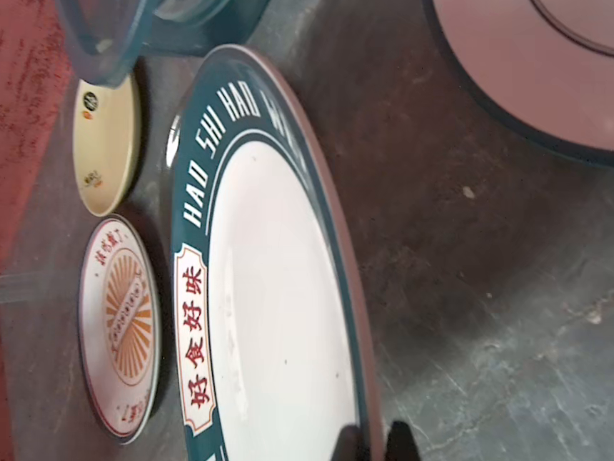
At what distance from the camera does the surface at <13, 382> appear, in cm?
81.8 cm
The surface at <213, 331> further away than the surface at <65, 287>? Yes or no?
No
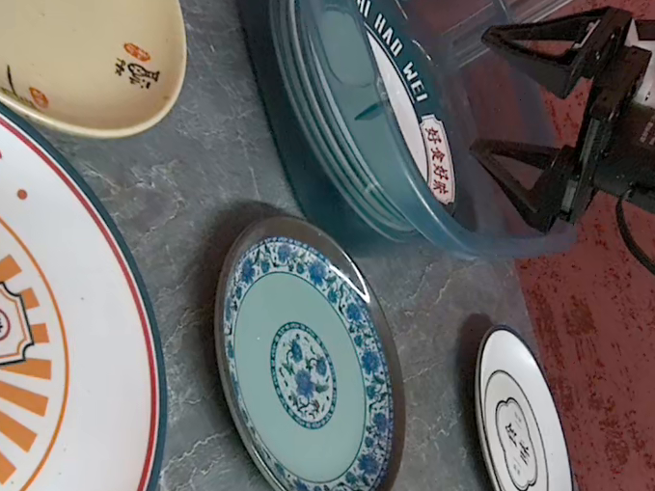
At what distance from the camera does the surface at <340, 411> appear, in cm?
35.4 cm
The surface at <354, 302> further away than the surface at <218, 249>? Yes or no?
Yes
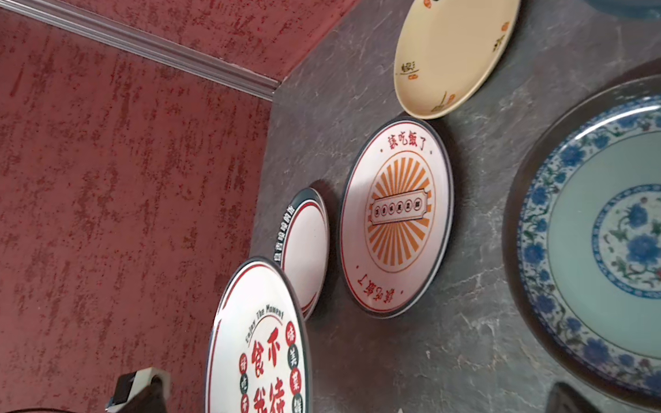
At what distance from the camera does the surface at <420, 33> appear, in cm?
39.1 cm
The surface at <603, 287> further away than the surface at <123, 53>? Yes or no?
No
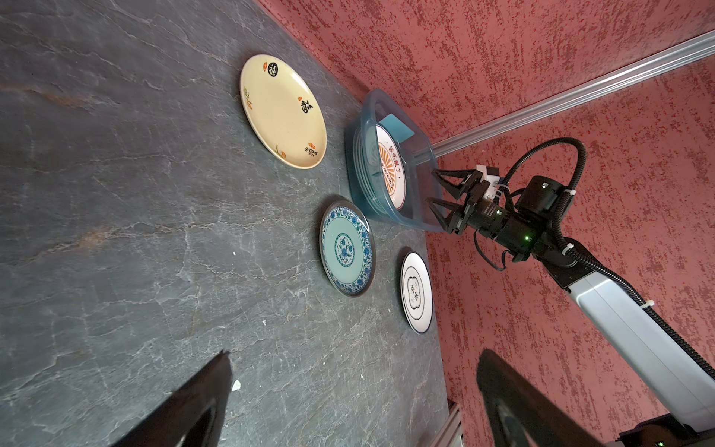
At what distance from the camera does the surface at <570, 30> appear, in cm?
49.0 cm
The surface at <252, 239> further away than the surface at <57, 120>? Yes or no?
Yes
